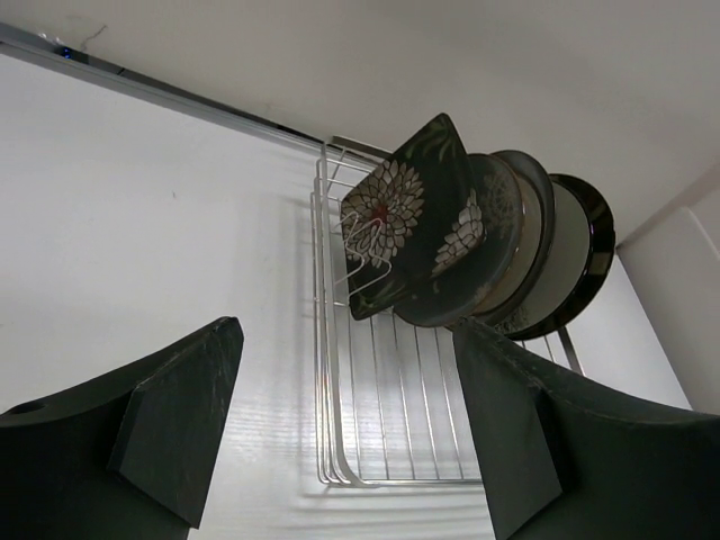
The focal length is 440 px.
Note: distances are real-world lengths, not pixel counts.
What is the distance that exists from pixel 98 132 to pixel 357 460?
1.580ft

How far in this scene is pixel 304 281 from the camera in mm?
533

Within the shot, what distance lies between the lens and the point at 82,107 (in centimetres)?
53.4

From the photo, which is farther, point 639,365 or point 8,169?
point 639,365

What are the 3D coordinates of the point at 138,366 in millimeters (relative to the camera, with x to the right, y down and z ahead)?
(-51, 20, 100)

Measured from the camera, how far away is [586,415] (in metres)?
0.06

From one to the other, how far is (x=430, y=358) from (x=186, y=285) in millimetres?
300

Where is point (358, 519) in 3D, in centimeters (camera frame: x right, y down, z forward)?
(-0.5, 22.7, 40.9)

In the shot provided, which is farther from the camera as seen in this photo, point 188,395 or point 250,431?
point 250,431

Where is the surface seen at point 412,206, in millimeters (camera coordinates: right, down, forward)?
(56, -80, 502)

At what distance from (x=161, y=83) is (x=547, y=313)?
23.44 inches

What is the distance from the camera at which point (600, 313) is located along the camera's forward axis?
78.4cm

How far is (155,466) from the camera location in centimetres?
9.0

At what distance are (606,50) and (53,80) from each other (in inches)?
29.19

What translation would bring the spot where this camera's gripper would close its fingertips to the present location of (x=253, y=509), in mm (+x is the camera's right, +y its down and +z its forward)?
(-88, 184, 226)

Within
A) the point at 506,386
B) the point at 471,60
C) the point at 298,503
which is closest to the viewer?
the point at 506,386

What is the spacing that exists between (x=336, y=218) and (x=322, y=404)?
0.27m

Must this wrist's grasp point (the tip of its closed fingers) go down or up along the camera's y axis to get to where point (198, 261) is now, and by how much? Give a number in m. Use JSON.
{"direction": "up", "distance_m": 0.033}

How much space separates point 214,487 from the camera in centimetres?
37.1

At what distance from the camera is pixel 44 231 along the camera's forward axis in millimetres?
428

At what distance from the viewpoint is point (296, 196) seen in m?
0.61

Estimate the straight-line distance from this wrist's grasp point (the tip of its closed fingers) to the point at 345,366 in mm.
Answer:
353

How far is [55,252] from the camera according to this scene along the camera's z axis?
0.42m

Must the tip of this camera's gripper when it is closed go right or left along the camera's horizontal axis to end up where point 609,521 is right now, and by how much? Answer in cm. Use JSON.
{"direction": "right", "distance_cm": 4.1}

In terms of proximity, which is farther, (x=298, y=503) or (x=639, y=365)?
(x=639, y=365)

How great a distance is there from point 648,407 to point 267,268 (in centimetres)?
47.8

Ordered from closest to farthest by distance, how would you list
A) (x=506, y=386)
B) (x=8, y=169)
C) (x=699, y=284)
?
(x=506, y=386) < (x=8, y=169) < (x=699, y=284)
